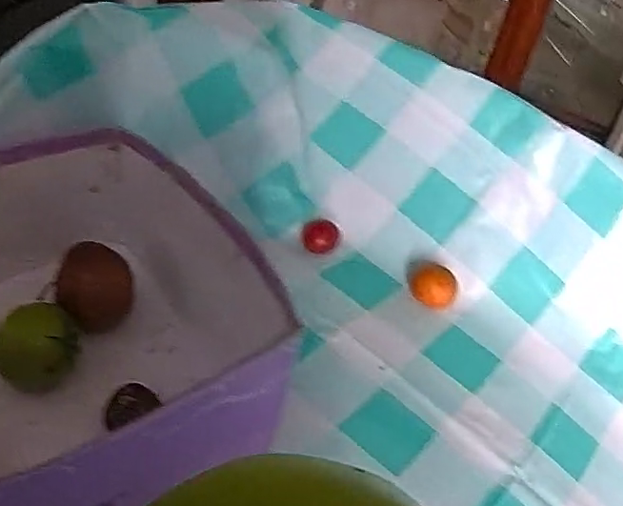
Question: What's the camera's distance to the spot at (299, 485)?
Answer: 0.086 m

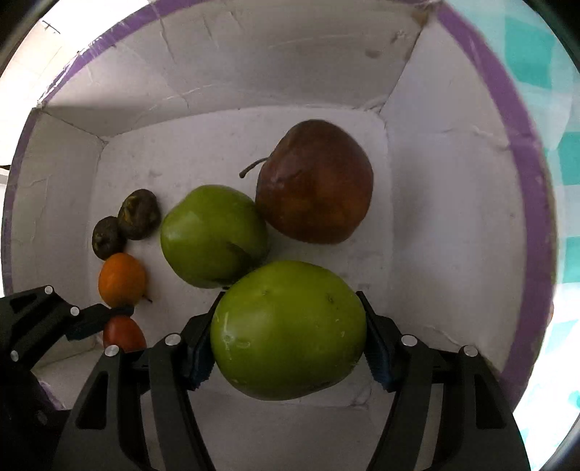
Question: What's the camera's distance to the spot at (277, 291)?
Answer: 0.077 m

